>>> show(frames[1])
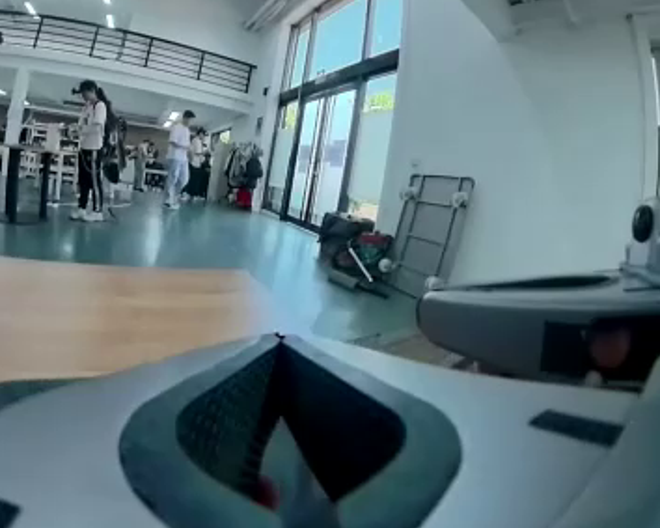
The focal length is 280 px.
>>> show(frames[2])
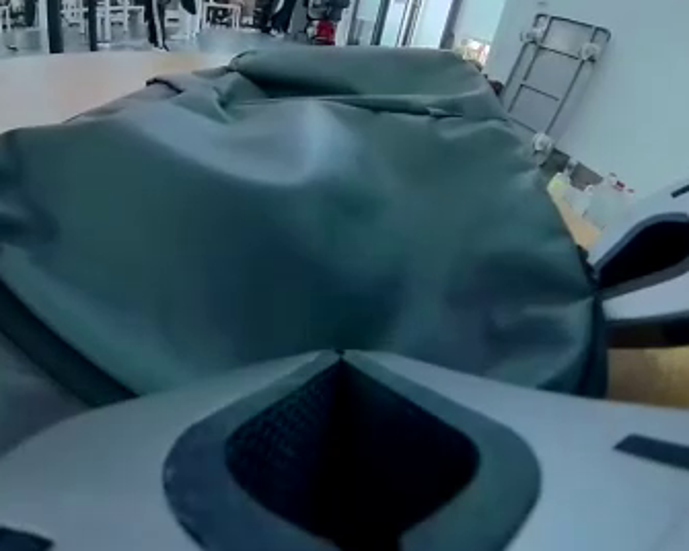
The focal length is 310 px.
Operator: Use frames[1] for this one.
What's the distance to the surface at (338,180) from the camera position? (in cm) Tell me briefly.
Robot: Estimated at 417 cm.
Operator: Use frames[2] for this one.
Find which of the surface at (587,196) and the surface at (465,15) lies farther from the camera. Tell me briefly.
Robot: Probably the surface at (465,15).
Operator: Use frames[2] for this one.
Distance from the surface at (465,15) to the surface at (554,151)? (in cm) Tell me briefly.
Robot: Estimated: 204 cm.
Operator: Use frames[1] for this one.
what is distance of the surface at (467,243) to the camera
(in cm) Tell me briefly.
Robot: That's 246 cm.
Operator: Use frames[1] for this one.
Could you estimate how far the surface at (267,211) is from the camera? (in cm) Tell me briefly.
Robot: It's 576 cm away.
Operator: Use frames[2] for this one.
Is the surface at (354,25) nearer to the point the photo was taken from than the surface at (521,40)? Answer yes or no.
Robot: No
